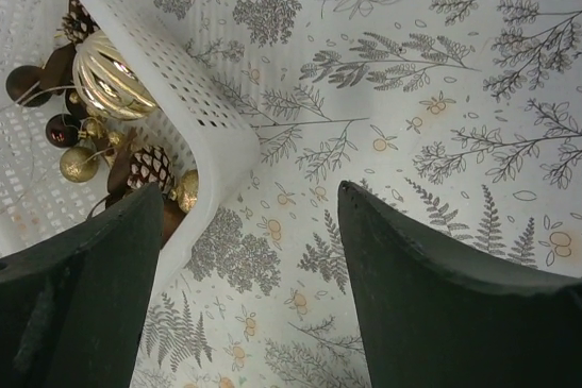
If the photo were rotated 180 degrees, would the brown ball at 26,76 be to the right or left of the pine cone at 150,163? -> Right.
Moving the brown ball at 26,76 away from the photo's centre by pulling: which side is the puller on, left or right? -> Left.
If arms enter from the left and right edges of the photo and the nearer arm always does the grasp, should the right arm take the pine cone? -> No.
If this photo were flipped upside down, would the pine cone appear below the brown ball at 26,76? -> No.
Gripper yanks the glitter gold ball at 77,166 sideways, camera view: which way does it go, left or right? -> Right.
